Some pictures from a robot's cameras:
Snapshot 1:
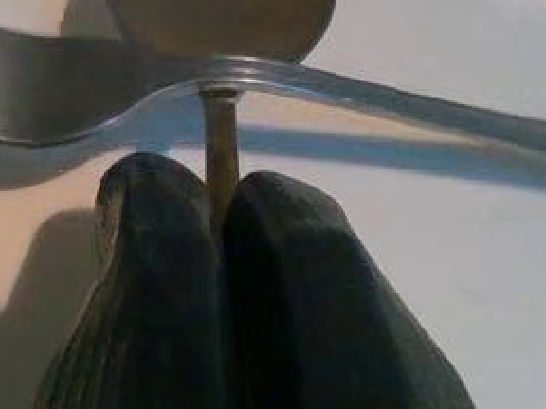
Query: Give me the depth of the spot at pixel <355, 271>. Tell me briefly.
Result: Looks like 7.5 centimetres.
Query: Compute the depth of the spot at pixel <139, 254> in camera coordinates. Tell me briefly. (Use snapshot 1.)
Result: Maybe 7.4 centimetres.
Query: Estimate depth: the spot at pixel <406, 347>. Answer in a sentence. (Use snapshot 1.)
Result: Its depth is about 7.0 centimetres.
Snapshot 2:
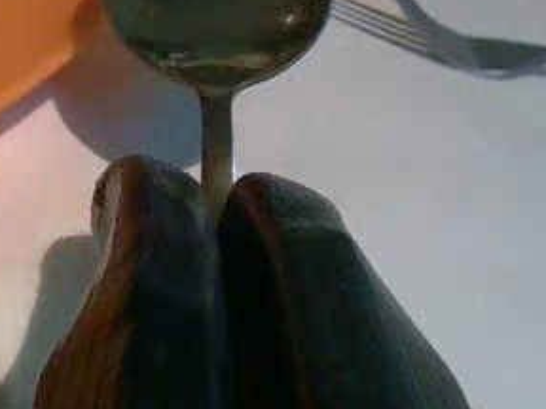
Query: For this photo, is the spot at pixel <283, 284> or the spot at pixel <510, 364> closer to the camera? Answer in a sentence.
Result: The spot at pixel <283, 284> is in front.
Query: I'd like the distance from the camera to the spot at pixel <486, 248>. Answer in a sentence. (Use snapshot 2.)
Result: Its depth is about 17.1 centimetres.
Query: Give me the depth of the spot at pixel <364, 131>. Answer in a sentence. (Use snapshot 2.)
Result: The depth is 19.5 centimetres.
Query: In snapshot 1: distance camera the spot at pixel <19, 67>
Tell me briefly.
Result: 14.4 centimetres, roughly.
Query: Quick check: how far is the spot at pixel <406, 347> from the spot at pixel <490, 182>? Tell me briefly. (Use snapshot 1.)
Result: approx 8.7 centimetres
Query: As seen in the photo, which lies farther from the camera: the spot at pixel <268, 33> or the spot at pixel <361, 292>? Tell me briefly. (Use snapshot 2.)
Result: Looks like the spot at pixel <268, 33>.
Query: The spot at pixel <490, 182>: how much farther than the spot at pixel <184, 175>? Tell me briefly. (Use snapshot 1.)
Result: Something like 5.4 centimetres.
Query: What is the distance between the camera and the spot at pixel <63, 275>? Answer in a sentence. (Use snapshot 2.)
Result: It's about 12.7 centimetres away.
